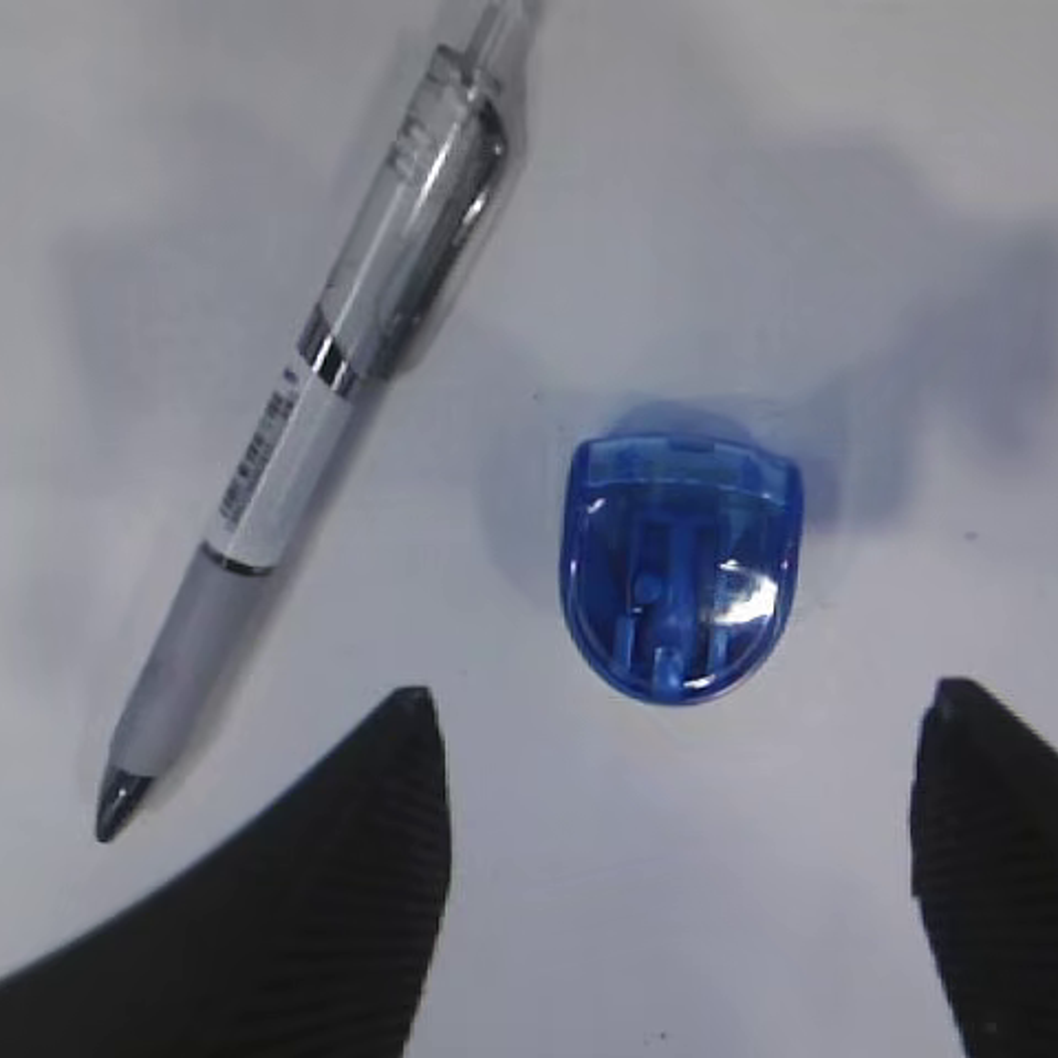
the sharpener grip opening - 36 millimeters
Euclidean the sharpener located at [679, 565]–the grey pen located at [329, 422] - 58 millimeters
